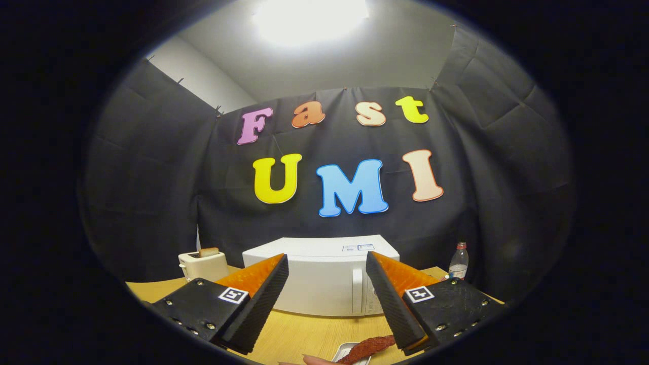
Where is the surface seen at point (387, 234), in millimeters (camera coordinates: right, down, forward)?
(261, 234, 691)

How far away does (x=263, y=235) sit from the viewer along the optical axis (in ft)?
2.645

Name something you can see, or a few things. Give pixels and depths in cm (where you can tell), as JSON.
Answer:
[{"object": "wooden table", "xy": [294, 332]}, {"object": "white toaster", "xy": [203, 264], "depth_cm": 42.9}, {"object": "clear plastic bottle", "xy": [459, 261]}, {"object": "small white plate", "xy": [345, 350]}, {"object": "person", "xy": [317, 360]}, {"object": "white microwave", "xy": [319, 276], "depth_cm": 33.5}]

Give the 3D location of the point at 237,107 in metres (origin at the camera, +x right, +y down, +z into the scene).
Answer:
(-1.294, -1.315, 1.791)

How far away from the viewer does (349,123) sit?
0.923 meters

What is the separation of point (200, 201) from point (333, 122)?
1056mm

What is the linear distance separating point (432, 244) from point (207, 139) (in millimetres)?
1631

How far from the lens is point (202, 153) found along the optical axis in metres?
0.925

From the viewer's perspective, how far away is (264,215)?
0.837 m

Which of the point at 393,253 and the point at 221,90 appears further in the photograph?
the point at 221,90

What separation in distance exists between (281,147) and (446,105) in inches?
44.33

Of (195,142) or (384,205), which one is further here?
(195,142)

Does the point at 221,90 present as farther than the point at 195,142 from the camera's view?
Yes

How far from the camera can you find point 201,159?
36.01 inches

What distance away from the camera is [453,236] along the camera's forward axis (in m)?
0.582

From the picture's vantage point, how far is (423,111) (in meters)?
0.858

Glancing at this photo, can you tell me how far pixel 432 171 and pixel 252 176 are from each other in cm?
98.8

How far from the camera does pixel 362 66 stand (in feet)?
5.150
